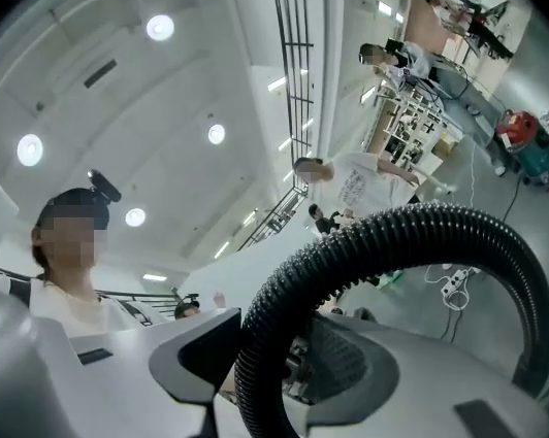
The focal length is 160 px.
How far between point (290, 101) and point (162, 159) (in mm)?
3801

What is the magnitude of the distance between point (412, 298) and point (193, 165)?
19.461ft

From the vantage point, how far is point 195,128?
4.064 metres

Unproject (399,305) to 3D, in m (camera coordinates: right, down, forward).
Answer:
(1.416, 0.933, 1.307)

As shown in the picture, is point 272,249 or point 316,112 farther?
point 272,249

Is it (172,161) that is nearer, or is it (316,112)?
(316,112)

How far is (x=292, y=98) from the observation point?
3505 millimetres

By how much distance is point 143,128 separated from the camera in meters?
2.968

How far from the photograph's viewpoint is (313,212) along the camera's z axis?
3.108 m

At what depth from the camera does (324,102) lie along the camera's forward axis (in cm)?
287.9

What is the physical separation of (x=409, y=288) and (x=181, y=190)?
19.709ft

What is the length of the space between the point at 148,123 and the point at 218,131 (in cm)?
184.3

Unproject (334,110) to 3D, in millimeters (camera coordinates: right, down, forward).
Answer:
(1281, -2347, 2930)

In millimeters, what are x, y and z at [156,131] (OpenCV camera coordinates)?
(-3049, -2370, 3273)

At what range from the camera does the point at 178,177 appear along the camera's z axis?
4438 mm

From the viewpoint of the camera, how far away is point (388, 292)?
1723 mm

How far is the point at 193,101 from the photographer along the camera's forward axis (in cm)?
355.8

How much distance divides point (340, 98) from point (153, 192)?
541.4cm

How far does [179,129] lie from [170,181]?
158.6cm

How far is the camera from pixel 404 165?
1.738 m
